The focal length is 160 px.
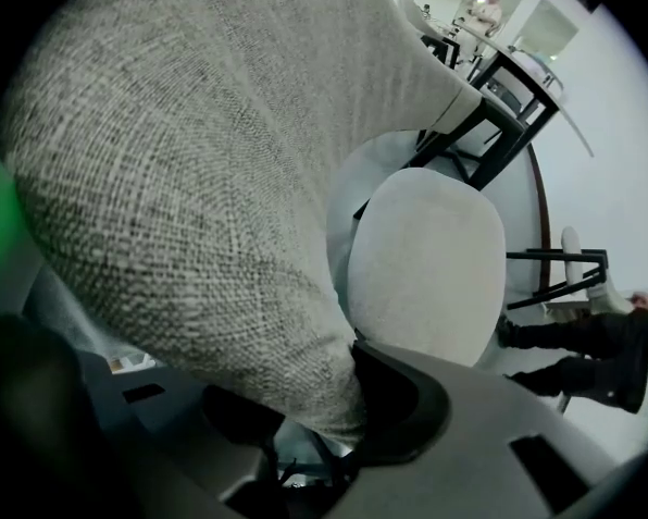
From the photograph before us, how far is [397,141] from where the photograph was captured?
33.83 inches

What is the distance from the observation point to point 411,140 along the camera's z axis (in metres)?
0.86

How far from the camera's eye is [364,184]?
0.82m

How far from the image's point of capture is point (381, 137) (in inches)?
34.00

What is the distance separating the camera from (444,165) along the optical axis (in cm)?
84.4
